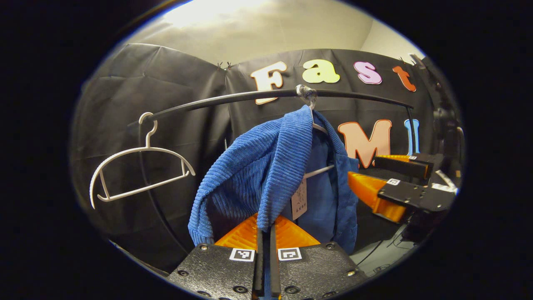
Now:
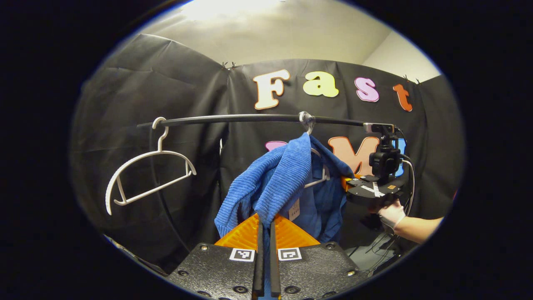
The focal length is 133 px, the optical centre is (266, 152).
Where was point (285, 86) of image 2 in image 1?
[284, 78]
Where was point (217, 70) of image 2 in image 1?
[213, 70]
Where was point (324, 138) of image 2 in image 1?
[333, 127]
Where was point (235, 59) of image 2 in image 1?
[231, 59]
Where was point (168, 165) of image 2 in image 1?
[170, 168]
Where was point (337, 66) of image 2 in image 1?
[333, 53]
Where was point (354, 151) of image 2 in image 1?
[368, 137]
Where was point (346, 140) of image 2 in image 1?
[357, 125]
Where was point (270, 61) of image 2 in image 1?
[265, 56]
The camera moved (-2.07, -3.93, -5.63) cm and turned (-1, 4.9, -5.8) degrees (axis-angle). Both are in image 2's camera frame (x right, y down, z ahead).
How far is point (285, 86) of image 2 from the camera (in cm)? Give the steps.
Match in image 1: (284, 78)
Lens distortion: too large to triangulate
Depth by eye ≈ 72.7 cm
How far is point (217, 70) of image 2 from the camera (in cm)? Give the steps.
Match in image 1: (213, 70)
Lens distortion: too large to triangulate
Depth by eye ≈ 73.7 cm
